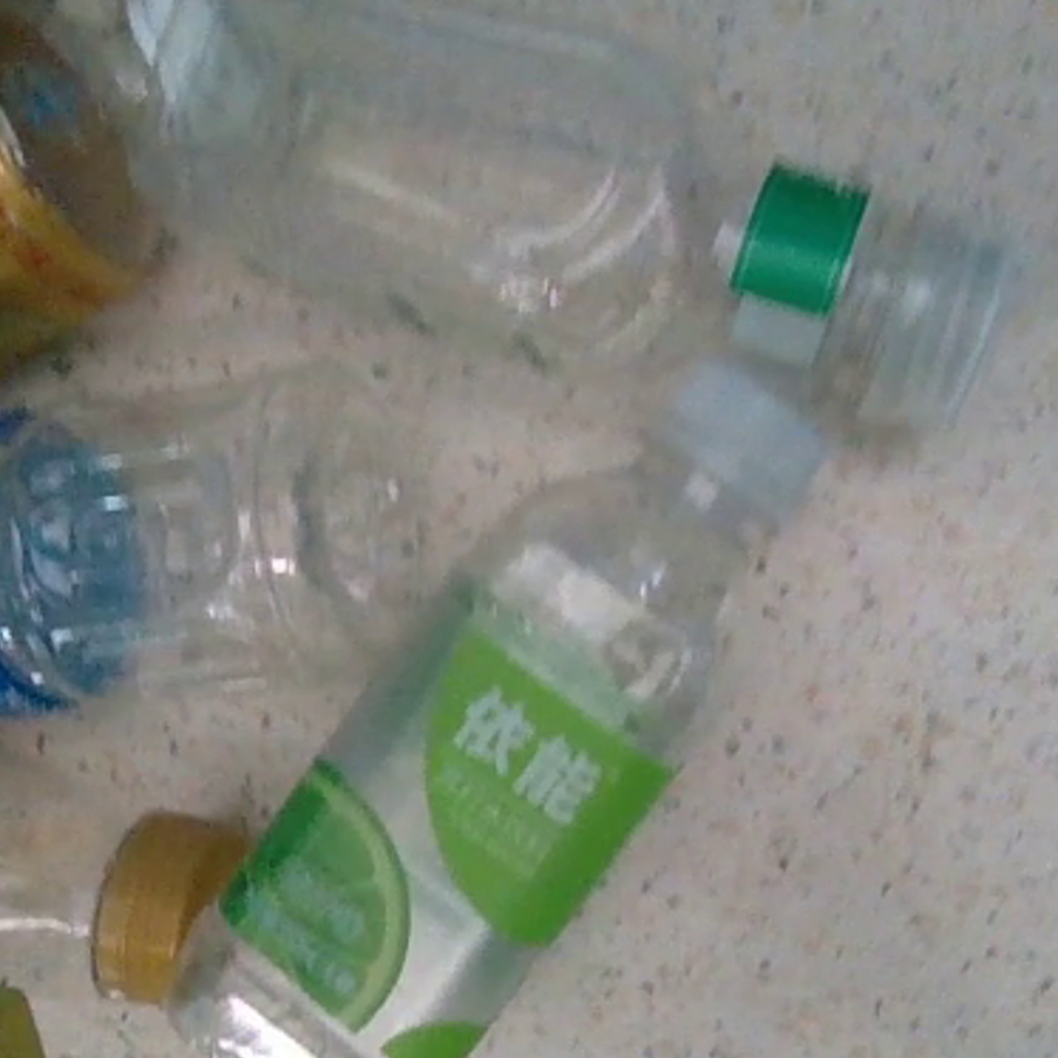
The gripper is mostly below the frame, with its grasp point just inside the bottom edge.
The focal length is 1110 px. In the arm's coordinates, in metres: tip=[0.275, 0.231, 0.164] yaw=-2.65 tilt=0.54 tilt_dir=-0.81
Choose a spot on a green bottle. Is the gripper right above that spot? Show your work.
Green bottle: at (483, 821)
Going straight down, the gripper lands at: (697, 830)
Offset right in the picture: about -0.034 m
Offset up in the picture: about 0.008 m
Picture right, in the arm's axes = (cos(yaw), sin(yaw)) = (cos(-2.65), sin(-2.65)) = (-0.882, -0.472)
Picture up, in the arm's axes = (-sin(yaw), cos(yaw)) = (0.472, -0.882)
Move = offset right * picture right + offset up * picture up = -0.034 * (-0.882, -0.472) + 0.008 * (0.472, -0.882) = (0.034, 0.009) m
Goal = tip + move = (0.275, 0.231) + (0.034, 0.009) = (0.309, 0.240) m
Length of the move = sqrt(0.034^2 + 0.009^2) = 0.035 m
Lined up (within 0.02 m)? 0.035 >= 0.02, so no
